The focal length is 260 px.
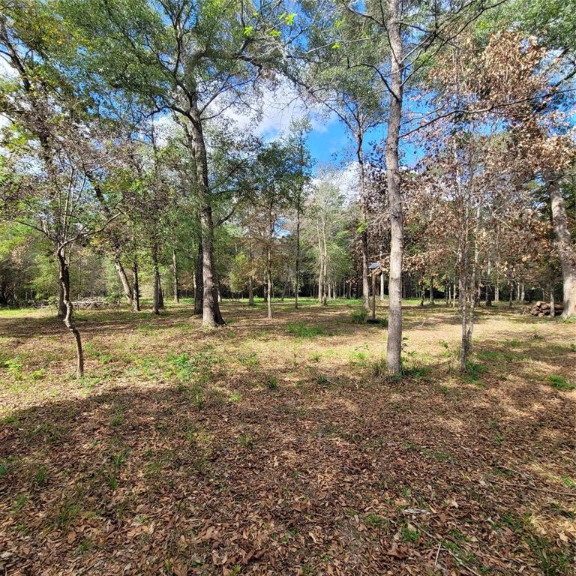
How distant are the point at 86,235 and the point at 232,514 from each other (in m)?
5.36

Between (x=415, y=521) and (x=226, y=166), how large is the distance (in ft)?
41.5

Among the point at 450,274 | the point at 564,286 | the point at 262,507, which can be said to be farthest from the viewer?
the point at 564,286

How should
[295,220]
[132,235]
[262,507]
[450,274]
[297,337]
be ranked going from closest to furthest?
[262,507] < [132,235] < [450,274] < [297,337] < [295,220]

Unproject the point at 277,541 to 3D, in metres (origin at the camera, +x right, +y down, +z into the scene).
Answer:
(-0.09, 2.24, 2.27)

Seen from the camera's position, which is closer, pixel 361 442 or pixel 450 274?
pixel 361 442

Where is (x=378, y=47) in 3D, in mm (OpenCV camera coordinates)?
(2221, -5908, 6309)

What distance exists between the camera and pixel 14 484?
2.76 m

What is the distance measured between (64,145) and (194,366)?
17.5 feet

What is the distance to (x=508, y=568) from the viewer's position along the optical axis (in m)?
2.04

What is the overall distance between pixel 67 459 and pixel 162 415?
127 cm

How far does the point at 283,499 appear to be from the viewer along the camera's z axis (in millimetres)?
2723

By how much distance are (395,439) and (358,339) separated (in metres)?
6.12

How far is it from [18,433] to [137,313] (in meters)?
14.9

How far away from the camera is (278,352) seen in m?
7.88

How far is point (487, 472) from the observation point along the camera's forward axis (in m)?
3.09

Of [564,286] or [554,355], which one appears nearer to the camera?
[554,355]

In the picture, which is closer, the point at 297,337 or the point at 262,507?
the point at 262,507

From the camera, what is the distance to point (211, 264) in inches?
451

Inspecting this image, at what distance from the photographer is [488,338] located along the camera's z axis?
33.2 feet

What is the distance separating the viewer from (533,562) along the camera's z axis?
208cm

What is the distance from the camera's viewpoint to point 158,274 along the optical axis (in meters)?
16.7

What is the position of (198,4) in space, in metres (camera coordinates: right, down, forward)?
(-2.97, -9.39, 8.49)
